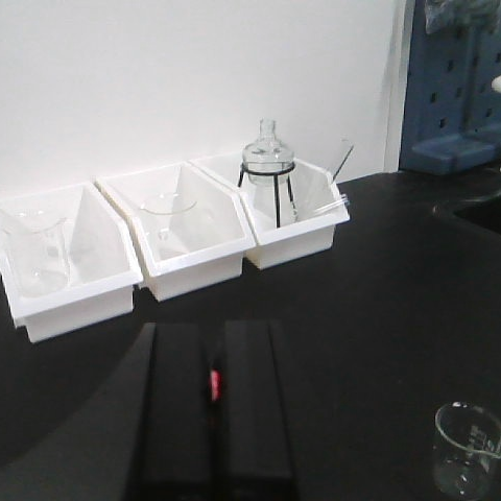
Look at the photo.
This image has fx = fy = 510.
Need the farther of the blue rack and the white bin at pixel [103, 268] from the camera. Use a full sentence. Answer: Of the blue rack and the white bin at pixel [103, 268], the one farther from the camera is the blue rack.
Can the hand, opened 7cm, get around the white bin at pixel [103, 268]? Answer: no
